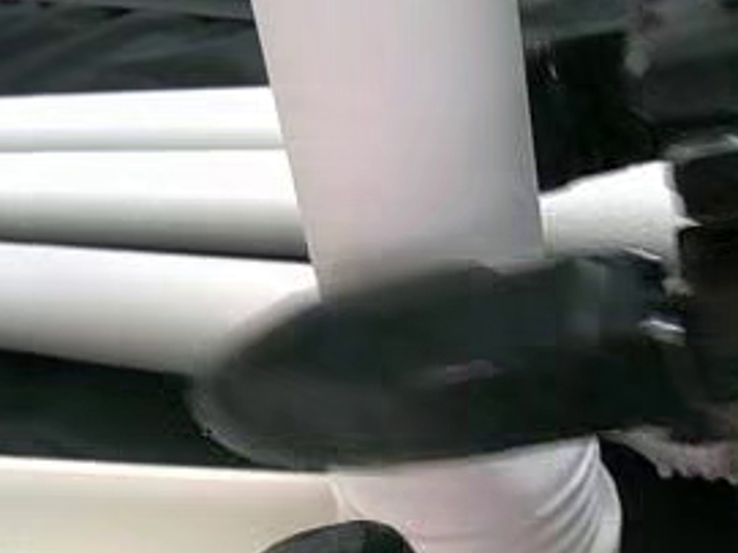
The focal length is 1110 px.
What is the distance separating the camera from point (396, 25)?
16.0 cm

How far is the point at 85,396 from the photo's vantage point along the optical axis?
12.71 inches

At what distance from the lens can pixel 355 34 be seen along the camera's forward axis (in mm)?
162

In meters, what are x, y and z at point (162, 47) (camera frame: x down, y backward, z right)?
(-0.098, -0.512, -0.088)

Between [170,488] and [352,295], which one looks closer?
[352,295]

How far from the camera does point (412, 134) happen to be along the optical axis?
0.544 feet

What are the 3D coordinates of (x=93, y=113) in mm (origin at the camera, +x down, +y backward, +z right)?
(-52, -391, -89)

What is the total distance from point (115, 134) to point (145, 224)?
2.04 inches

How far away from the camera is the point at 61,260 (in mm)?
321

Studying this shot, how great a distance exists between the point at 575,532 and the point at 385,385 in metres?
0.071

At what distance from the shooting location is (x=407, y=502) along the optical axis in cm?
19.8

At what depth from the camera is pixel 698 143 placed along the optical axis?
0.153 metres

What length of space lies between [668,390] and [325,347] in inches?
2.03

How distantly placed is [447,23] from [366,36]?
1.2 cm

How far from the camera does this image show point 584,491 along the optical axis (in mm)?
211

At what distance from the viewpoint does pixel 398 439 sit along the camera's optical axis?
16.2 cm

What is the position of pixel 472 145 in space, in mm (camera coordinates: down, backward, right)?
(-19, -168, 16)

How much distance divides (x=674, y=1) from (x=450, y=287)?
57 millimetres

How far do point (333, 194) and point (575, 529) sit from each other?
0.276 feet
